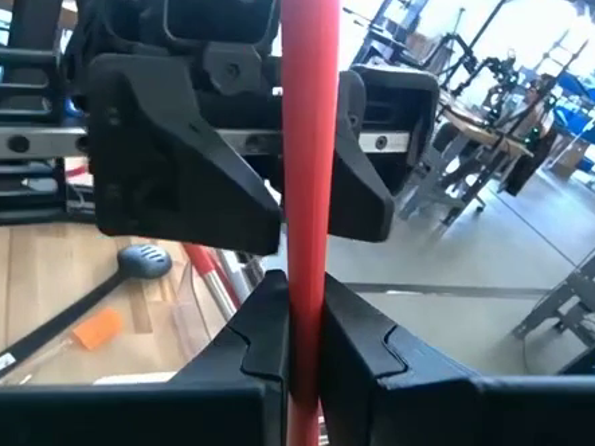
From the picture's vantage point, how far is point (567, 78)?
16.008 ft

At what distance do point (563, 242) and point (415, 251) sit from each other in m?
2.241

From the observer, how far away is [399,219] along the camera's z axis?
135.83 inches

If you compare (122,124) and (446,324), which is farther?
(446,324)

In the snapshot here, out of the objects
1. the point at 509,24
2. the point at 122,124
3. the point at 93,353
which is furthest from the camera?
the point at 509,24

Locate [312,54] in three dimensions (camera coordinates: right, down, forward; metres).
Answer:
(0.002, -0.025, 0.064)

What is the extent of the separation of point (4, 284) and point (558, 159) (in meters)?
5.855

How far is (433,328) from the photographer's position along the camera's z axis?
8.153ft

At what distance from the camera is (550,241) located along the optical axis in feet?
14.969

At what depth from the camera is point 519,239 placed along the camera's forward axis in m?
4.338

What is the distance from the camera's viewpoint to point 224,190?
0.365ft

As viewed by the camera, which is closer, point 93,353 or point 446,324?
point 93,353

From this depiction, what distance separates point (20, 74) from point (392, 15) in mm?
4505

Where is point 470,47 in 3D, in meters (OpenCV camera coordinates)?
(1.501, -1.527, 3.888)

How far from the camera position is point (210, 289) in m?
0.523

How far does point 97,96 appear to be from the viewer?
12.7cm

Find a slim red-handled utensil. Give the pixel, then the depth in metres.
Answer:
(309, 141), 0.071 metres

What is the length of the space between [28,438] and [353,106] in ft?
0.499
